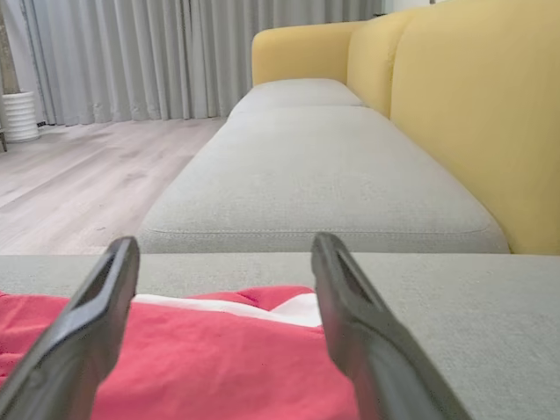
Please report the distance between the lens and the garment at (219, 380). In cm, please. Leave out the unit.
22.6

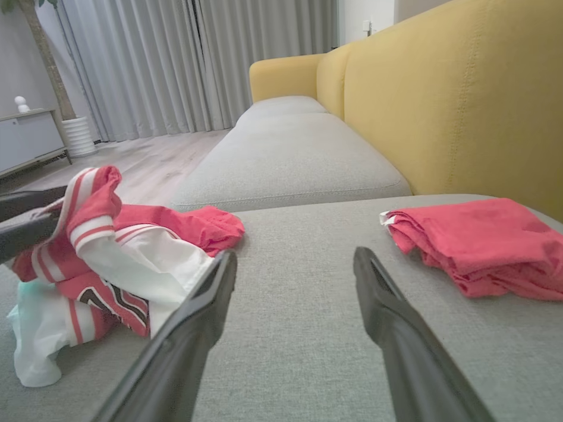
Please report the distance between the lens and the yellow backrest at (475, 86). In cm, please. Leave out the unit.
49.7

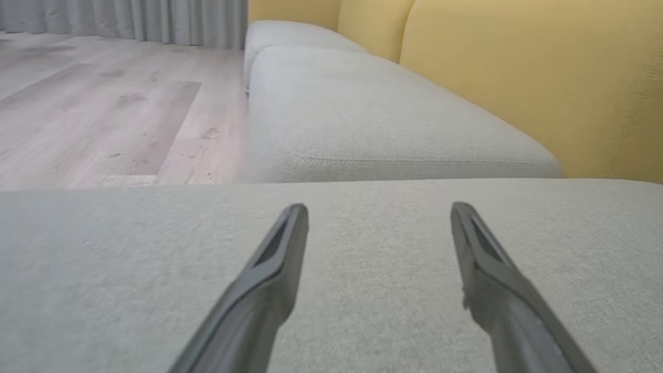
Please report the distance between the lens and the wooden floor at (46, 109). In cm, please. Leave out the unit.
154.0

